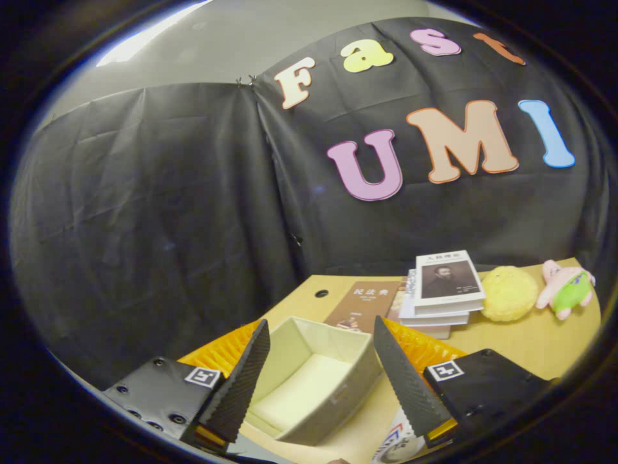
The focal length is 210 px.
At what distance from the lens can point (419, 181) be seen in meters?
0.690

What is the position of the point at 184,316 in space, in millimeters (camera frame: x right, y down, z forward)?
(-522, 390, 695)

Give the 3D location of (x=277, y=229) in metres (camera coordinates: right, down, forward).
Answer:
(-0.156, -0.013, 1.025)

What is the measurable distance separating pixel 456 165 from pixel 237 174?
94.5 cm

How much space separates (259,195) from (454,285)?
901 mm

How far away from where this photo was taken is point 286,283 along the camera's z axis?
41.28 inches

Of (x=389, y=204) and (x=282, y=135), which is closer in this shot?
(x=389, y=204)

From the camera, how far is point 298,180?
102.1 centimetres

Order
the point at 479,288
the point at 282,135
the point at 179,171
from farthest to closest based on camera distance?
1. the point at 282,135
2. the point at 179,171
3. the point at 479,288

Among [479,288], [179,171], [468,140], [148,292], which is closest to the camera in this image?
[479,288]

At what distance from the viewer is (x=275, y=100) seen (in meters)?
0.956

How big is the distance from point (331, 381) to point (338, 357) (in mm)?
66

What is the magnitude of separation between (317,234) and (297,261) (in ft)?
0.667

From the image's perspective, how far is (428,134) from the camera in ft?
1.945

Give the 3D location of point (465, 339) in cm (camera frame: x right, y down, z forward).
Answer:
(35.1, 27.9, 31.8)

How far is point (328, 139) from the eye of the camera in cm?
86.6

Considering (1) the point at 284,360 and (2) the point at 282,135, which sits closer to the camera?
(1) the point at 284,360

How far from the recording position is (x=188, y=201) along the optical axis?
791mm

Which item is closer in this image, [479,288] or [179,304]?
[479,288]

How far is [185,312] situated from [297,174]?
893 millimetres

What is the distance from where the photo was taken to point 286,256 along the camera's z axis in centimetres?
105.2

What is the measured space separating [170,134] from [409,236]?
118.5 cm

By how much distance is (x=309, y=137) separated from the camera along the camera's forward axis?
925 mm
